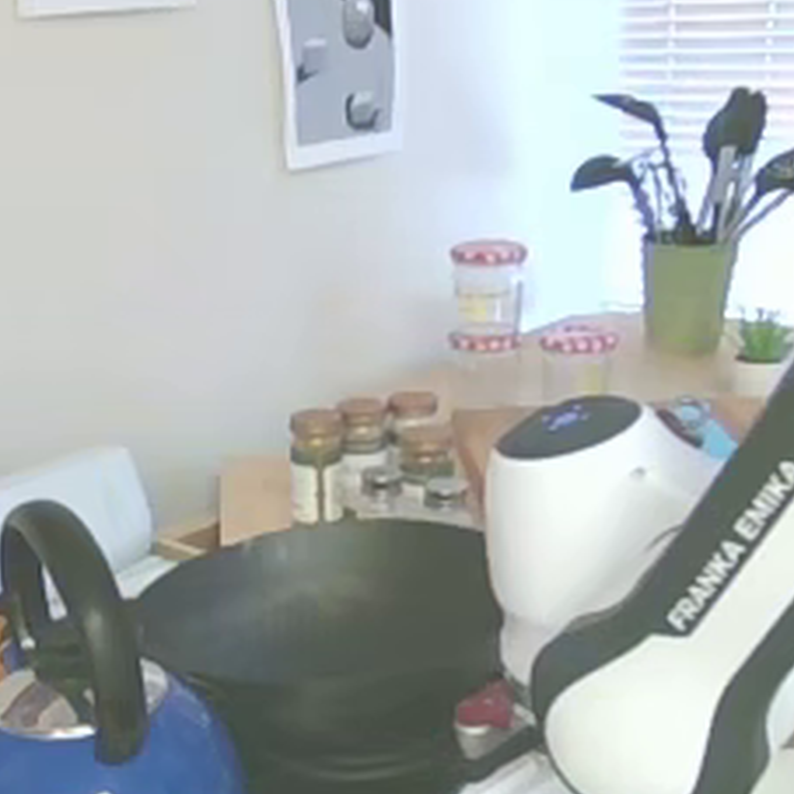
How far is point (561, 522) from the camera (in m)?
0.621
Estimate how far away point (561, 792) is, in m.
0.699
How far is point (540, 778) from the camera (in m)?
0.692
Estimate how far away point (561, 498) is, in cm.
61.7
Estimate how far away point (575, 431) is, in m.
0.620
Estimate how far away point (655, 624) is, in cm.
51.5
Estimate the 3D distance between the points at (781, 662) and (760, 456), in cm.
7.8
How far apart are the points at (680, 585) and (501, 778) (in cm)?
21.7
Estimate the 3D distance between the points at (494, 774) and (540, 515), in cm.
14.5
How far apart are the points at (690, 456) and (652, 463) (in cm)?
2.0
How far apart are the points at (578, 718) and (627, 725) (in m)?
0.022
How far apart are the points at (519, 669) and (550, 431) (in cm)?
12.5
